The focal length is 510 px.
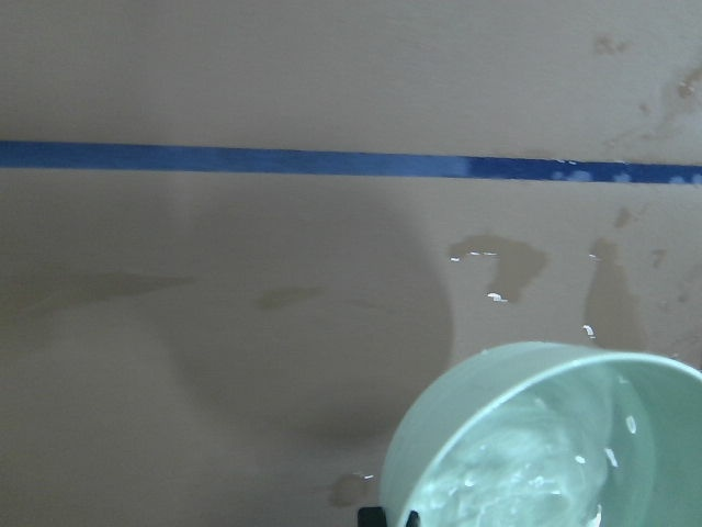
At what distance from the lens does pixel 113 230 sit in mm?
195

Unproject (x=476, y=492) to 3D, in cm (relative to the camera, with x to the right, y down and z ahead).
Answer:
(4.7, 8.5, 19.1)

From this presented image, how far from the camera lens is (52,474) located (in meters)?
0.199

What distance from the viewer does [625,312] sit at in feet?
0.886

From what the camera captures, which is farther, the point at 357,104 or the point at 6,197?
the point at 357,104

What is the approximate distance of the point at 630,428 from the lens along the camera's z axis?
196 mm

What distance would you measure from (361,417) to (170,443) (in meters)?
0.083

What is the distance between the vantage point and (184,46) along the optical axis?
0.635ft

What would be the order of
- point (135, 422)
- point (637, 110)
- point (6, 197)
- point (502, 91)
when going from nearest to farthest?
point (6, 197) < point (135, 422) < point (502, 91) < point (637, 110)

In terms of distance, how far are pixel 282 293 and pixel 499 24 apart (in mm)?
154

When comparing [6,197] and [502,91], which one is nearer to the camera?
[6,197]

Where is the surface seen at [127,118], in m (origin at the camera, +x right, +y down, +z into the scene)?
(-0.084, -0.056, 0.191)

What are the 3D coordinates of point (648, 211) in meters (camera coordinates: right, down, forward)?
(0.155, -0.029, 0.266)

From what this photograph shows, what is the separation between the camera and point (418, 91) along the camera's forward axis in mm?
222

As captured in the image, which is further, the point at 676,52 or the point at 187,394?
the point at 676,52

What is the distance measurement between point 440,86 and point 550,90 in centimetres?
5.7

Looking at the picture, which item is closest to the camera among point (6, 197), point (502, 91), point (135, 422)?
point (6, 197)

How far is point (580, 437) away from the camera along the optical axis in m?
0.198

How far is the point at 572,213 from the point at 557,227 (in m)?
0.011

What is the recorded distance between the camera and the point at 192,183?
0.200 metres

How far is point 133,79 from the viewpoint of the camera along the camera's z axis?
0.190 m

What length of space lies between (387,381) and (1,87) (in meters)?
0.191

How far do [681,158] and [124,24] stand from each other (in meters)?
0.272
